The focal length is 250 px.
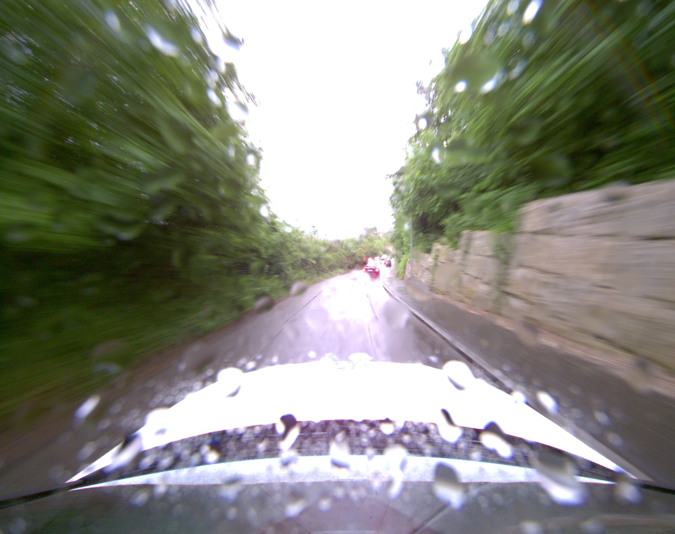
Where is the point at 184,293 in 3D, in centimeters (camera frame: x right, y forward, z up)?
(-369, 593, -65)

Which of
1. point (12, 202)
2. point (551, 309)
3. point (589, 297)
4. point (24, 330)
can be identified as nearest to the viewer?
point (12, 202)

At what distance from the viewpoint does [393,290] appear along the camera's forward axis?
13.4m

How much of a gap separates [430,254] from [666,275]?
422 inches

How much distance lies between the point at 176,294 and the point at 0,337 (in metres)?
2.95

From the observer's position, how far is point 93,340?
10.7 feet

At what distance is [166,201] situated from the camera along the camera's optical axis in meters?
4.11

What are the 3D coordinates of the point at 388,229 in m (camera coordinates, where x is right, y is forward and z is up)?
(7.46, 40.39, 5.76)

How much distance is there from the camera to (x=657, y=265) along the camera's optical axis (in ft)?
9.89

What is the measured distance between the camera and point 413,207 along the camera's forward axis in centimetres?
1666

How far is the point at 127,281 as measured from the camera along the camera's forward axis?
465 centimetres

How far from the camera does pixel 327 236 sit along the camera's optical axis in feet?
105

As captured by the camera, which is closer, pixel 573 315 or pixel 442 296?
pixel 573 315

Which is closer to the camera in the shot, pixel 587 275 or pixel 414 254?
pixel 587 275

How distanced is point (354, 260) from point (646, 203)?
37.8 m

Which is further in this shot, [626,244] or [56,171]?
[626,244]

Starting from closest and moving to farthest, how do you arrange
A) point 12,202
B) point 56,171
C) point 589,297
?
point 12,202 → point 56,171 → point 589,297

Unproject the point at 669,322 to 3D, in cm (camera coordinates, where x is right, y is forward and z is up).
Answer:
(371, 286, -64)

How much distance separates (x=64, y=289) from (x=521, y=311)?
748cm

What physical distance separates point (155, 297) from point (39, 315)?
1.55 m

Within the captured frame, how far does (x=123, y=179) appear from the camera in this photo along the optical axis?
308cm

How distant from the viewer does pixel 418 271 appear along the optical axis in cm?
1456

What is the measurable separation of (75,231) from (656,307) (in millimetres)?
6807
